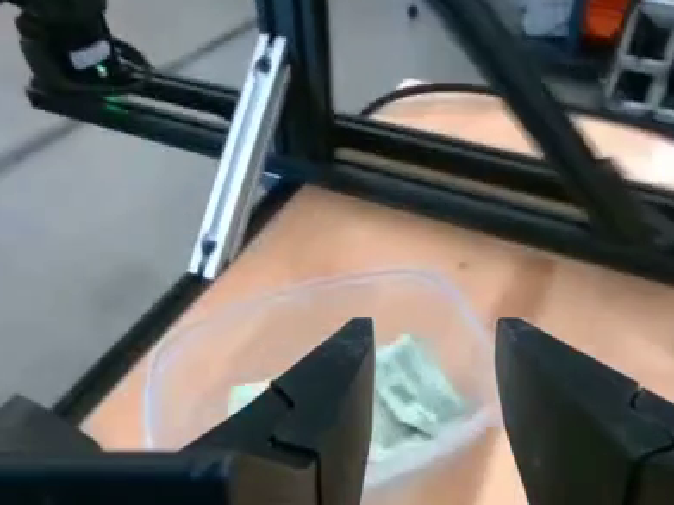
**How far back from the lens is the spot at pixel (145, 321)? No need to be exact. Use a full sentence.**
The spot at pixel (145, 321) is at a depth of 32cm.

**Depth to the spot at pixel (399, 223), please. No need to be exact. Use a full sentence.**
The spot at pixel (399, 223) appears at a camera distance of 37cm.

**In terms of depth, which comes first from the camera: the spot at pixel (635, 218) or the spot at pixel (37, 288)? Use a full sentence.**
Checking the spot at pixel (635, 218) against the spot at pixel (37, 288), the one with less depth is the spot at pixel (635, 218).

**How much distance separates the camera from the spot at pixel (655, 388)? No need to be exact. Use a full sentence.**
The spot at pixel (655, 388) sits 27cm from the camera.

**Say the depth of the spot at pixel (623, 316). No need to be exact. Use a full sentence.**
Relative to the camera, the spot at pixel (623, 316) sits at a depth of 30cm.

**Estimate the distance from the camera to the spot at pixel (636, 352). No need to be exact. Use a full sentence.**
The z-distance from the camera to the spot at pixel (636, 352) is 28cm.

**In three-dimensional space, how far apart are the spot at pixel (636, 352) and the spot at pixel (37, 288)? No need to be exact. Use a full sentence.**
Taking depth into account, the spot at pixel (636, 352) and the spot at pixel (37, 288) are 154cm apart.

